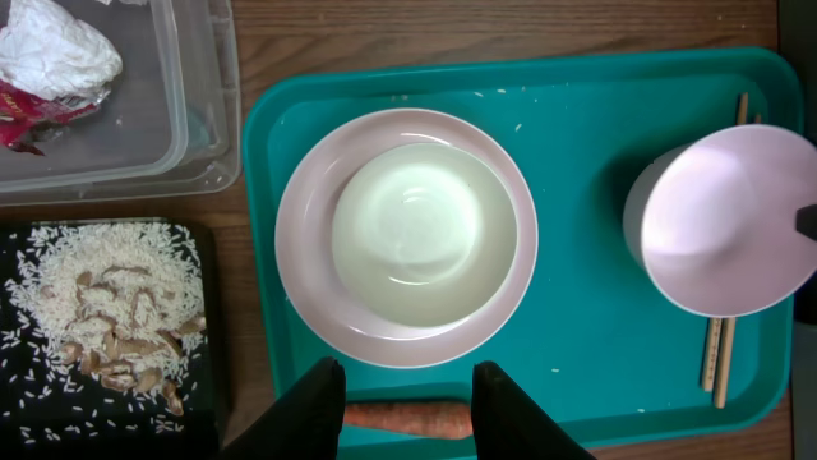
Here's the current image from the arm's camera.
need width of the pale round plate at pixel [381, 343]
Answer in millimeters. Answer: 185
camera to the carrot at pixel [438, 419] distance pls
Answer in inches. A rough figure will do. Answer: 12
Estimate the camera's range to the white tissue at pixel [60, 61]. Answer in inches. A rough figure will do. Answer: 10
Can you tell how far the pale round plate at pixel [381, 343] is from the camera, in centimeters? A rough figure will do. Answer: 31
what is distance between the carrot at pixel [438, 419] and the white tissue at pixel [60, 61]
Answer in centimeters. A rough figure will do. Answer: 35
